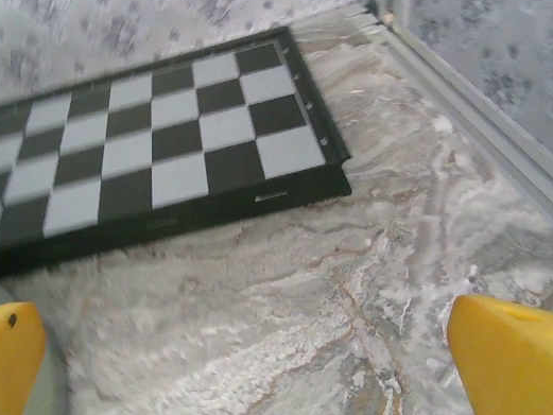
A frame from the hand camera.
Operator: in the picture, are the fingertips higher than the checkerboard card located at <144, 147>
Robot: no
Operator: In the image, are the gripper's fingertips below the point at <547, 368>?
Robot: no
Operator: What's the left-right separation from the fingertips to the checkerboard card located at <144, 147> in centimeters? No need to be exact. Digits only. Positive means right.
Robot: -8
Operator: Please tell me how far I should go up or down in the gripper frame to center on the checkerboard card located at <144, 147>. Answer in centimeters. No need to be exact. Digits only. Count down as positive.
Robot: 5
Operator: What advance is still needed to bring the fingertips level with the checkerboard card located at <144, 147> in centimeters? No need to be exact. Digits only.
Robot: 23
